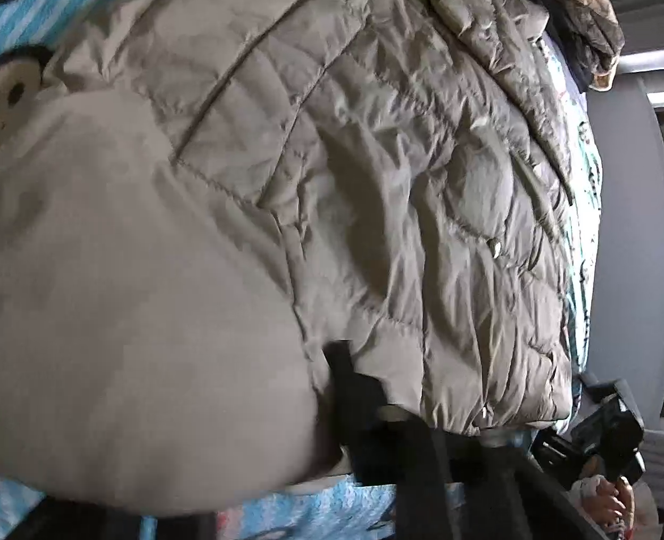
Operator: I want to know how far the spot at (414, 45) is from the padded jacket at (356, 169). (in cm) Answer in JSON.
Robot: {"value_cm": 11.9}
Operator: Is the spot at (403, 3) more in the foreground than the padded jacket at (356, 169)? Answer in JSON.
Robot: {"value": false}
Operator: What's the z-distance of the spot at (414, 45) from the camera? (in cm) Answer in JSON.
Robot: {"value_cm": 18.1}
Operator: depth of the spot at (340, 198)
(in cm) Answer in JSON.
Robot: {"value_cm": 14.4}
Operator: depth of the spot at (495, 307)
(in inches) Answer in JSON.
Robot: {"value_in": 8.3}
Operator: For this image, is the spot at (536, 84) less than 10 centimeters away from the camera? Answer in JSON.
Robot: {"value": false}
